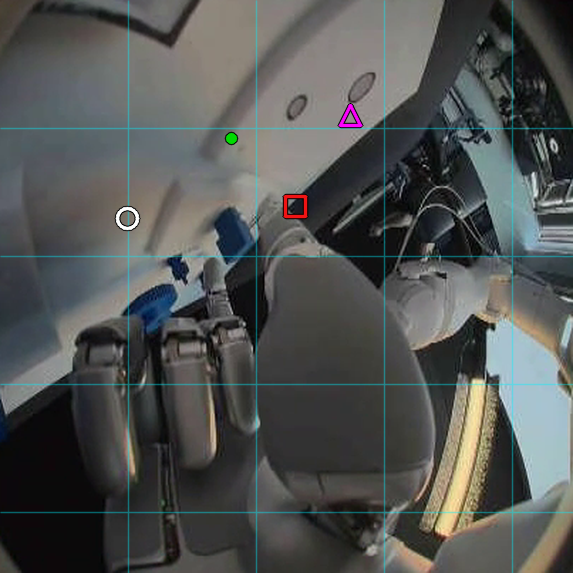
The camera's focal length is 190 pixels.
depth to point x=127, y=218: 0.067 metres
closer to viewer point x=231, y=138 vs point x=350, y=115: Point x=231, y=138
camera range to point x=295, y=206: 0.247 metres
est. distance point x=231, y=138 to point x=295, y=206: 0.180 metres
